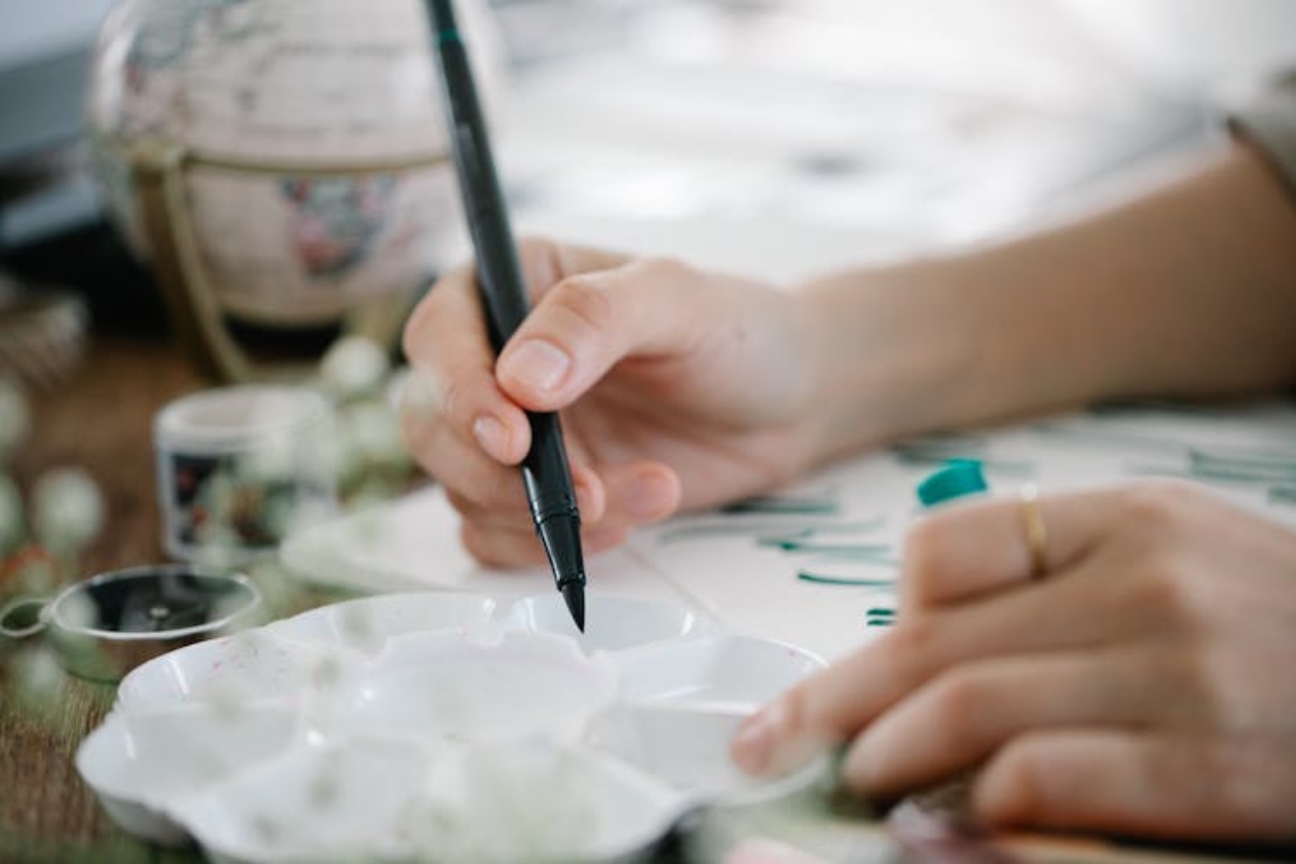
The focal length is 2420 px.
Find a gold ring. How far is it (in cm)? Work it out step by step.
Position in the image: (1034, 529)
Endpoints: (1029, 484), (1039, 576)
Size in pixels = √((1039 − 1029)² + (576 − 484)²) = 93 px
True size ≈ 1.9 cm
Distance = focal length × true size / size in pixels = 2420 × 1.9 / 93 = 49.4 cm
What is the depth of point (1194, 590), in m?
0.487
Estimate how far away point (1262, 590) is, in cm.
49.4
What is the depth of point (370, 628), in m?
0.558
